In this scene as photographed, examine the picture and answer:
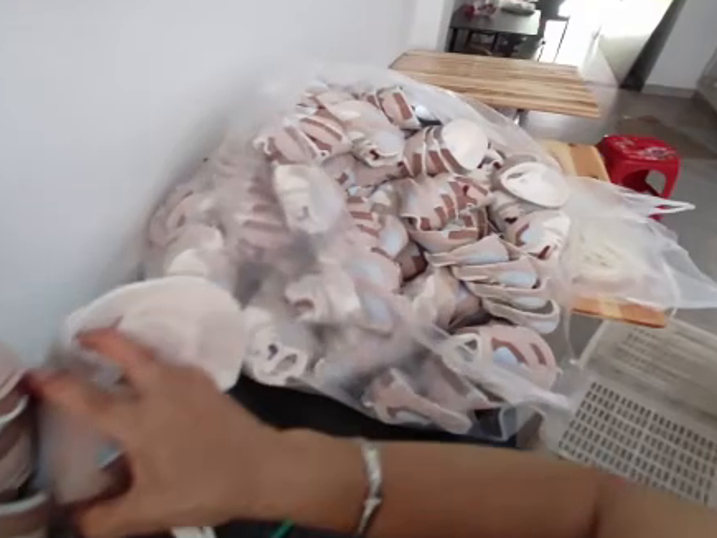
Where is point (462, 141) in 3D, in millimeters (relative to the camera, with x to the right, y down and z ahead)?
(193, -307, 922)

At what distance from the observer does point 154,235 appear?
0.786m

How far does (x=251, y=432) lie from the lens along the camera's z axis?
0.357m

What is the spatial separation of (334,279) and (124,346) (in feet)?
1.050

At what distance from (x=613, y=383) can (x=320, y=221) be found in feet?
4.607

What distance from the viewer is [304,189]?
65.3 cm

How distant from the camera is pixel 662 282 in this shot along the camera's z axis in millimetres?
898

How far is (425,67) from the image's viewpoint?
1.974 metres

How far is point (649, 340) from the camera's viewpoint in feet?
5.521

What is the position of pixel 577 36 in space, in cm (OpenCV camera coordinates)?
(319.7, -436.7, 664.9)

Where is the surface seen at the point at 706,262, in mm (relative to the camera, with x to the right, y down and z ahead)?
(1741, -67, 2774)

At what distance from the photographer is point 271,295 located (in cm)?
72.2

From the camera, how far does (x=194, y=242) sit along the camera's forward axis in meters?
0.701

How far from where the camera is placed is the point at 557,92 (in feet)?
5.874

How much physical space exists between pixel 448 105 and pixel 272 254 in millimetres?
493
